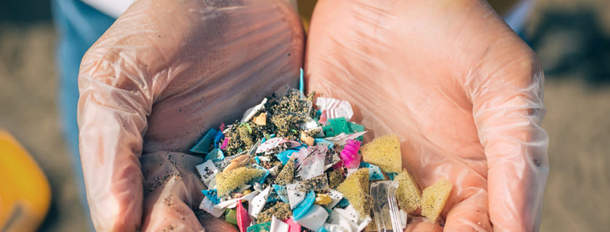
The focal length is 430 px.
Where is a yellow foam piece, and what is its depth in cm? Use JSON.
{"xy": [357, 191], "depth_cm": 16.6}
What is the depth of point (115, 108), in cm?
15.8
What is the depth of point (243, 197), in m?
0.16
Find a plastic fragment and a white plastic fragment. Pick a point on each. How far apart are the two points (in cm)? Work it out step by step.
Plastic fragment: pixel (335, 108), depth ≈ 20.4 cm
White plastic fragment: pixel (235, 200), depth ≈ 16.3 cm
Offset in the image plane ≈ 5.4 cm
Depth offset = 20.4 − 16.3 = 4.1 cm
Straight-line distance = √(offset in the image plane² + depth offset²) = √(5.4² + 4.1²) = 6.8 cm
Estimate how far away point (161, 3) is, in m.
0.18
